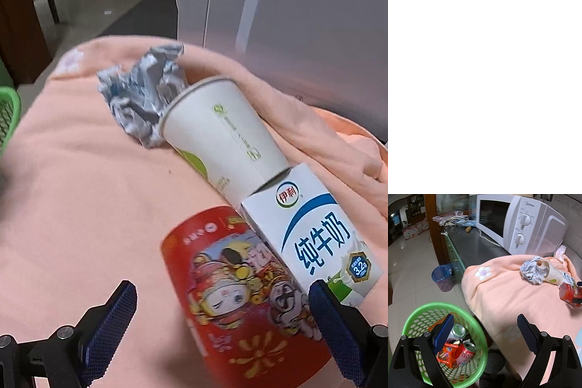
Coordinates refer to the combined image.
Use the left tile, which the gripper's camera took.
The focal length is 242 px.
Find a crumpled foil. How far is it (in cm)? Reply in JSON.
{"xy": [139, 97], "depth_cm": 16.8}
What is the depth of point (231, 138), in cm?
14.7
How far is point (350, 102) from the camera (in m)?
0.201
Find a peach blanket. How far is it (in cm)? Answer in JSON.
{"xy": [65, 194], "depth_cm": 17.2}
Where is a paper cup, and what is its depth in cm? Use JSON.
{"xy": [222, 136], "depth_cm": 14.7}
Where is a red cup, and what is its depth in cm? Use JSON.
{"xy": [245, 304], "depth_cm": 10.4}
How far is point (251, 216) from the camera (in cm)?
14.7
